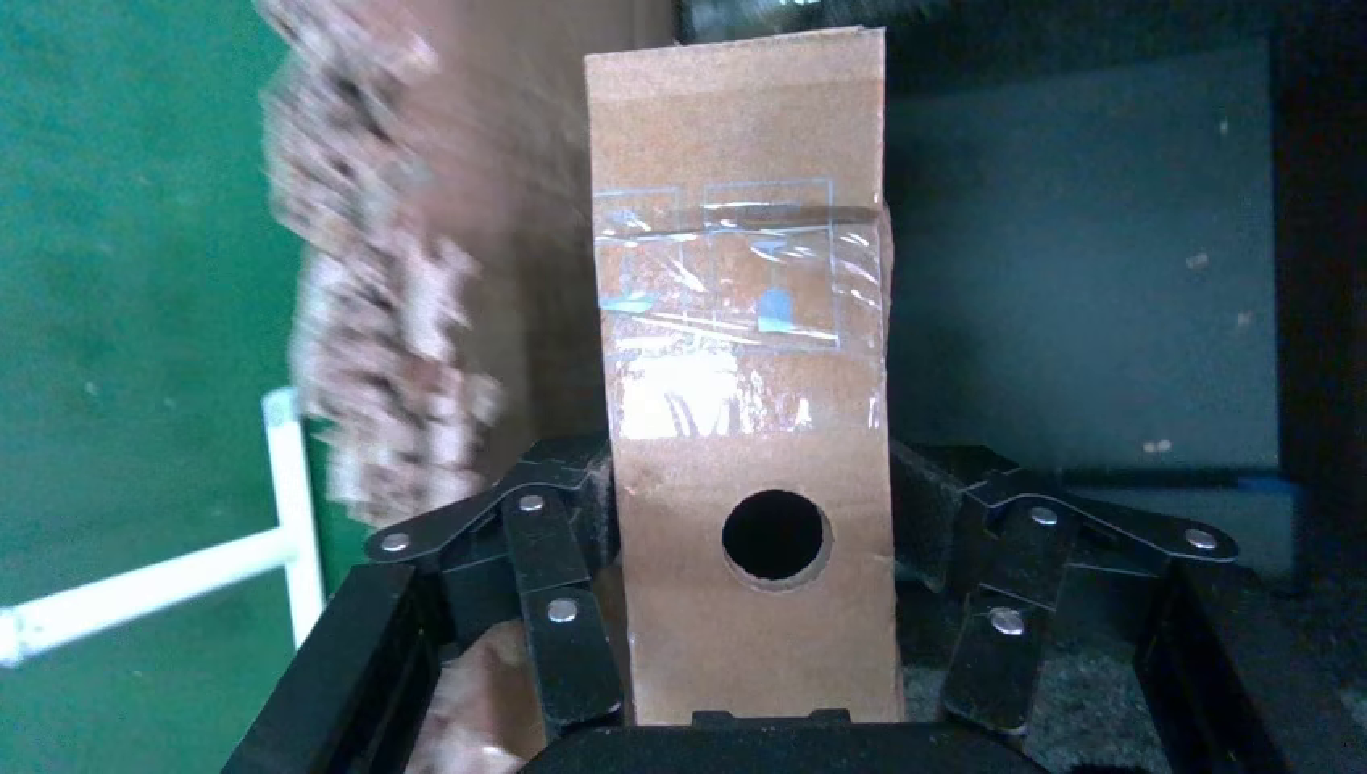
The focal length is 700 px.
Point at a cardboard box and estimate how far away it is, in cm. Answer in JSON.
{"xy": [747, 405], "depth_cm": 13.5}
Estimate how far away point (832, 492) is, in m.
0.135
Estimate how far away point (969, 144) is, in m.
0.273
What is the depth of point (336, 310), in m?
0.137
